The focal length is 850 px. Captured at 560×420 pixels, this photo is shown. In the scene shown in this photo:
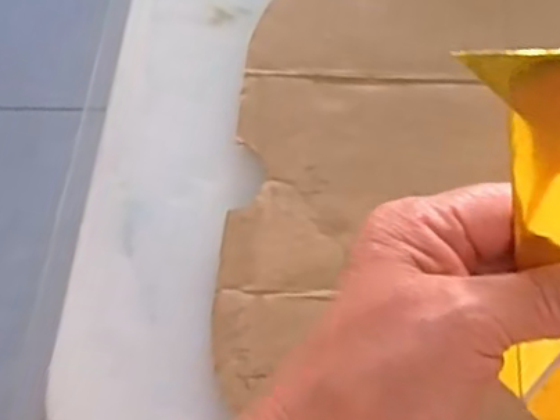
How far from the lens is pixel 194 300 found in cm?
35.6

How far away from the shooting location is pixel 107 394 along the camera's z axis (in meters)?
0.352

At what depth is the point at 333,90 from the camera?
36.7 cm

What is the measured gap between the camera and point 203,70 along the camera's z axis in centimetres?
38.6

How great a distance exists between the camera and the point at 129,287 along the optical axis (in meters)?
0.364

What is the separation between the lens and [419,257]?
0.244 meters

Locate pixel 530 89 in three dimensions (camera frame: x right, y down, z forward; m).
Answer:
(0.072, -0.035, 0.234)

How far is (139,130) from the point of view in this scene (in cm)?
38.2

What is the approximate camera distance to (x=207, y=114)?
1.240 ft

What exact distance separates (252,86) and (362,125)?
0.168ft

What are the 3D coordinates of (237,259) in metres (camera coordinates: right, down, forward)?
(-0.014, 0.019, 0.354)

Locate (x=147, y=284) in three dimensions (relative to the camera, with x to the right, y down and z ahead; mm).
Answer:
(-50, 29, 362)

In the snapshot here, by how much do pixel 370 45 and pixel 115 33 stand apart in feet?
0.402

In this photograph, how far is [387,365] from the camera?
0.227m
